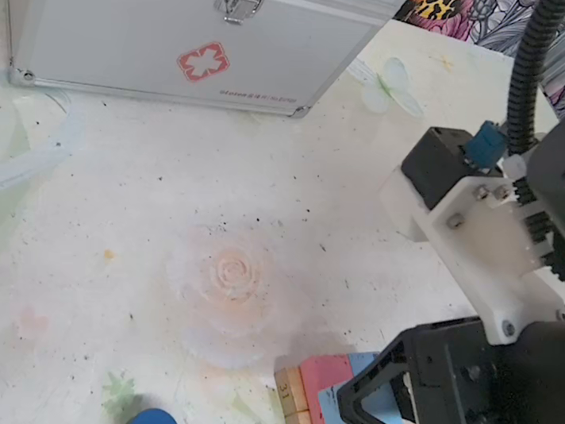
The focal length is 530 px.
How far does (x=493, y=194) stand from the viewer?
24.9cm

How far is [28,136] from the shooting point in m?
0.327

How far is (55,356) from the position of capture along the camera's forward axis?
280 mm

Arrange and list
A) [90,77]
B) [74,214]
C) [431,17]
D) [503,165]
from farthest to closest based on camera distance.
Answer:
[431,17], [90,77], [74,214], [503,165]

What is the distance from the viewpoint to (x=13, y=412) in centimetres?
25.7

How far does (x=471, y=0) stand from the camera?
711 millimetres

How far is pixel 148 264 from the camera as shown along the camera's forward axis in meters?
0.335

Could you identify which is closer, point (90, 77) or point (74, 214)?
point (74, 214)

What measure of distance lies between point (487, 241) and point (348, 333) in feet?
0.559

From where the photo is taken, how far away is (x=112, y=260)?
32.2 centimetres

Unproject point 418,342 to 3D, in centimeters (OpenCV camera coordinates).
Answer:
(5.2, 4.8, 22.6)

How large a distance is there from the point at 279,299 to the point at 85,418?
151 millimetres

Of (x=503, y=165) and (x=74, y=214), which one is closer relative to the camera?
(x=503, y=165)

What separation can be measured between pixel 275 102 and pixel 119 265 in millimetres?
195

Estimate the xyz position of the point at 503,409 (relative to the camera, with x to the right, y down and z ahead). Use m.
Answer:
(0.083, 0.070, 0.224)

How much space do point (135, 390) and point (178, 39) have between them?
8.21 inches

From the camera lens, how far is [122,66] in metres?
0.353

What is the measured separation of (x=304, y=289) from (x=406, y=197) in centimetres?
14.8

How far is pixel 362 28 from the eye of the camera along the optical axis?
39.7 centimetres

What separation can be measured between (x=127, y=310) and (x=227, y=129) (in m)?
0.171

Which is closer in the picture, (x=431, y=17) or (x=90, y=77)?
(x=90, y=77)

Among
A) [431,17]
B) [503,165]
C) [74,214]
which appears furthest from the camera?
[431,17]

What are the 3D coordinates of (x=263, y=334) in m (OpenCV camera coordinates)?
(-0.015, 0.074, 0.359)
